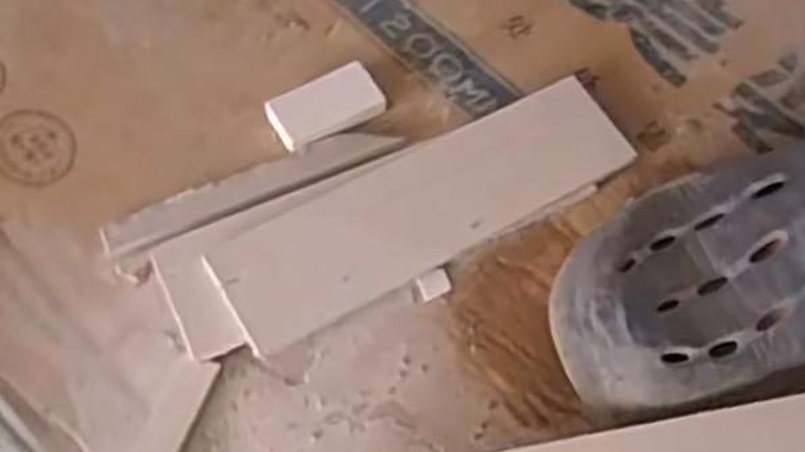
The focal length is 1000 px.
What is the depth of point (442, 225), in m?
0.531
